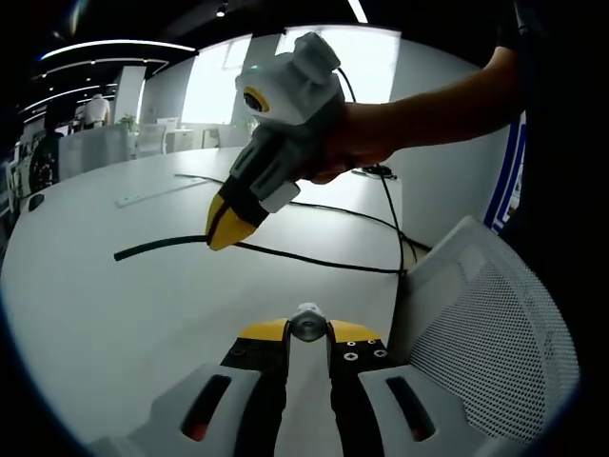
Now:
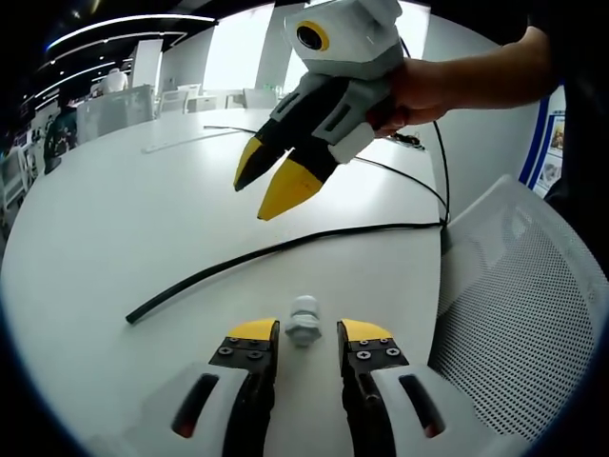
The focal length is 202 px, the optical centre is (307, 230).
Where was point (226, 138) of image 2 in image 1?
[196, 190]
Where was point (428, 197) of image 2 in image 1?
[391, 239]
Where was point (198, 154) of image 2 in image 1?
[168, 209]
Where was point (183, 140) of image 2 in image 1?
[154, 193]
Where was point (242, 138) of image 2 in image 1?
[210, 190]
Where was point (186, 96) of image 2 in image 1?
[164, 130]
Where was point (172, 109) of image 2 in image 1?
[151, 143]
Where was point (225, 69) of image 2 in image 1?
[202, 102]
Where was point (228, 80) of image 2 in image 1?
[205, 114]
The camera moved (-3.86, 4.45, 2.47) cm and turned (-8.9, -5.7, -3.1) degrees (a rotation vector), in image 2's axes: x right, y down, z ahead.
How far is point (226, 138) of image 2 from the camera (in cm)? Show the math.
Match in image 1: (196, 190)
Lens distortion: too large to triangulate
Estimated depth ~ 46.0 cm
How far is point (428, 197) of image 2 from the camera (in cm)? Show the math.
Match in image 1: (391, 239)
Lens distortion: too large to triangulate
Estimated depth ~ 42.1 cm
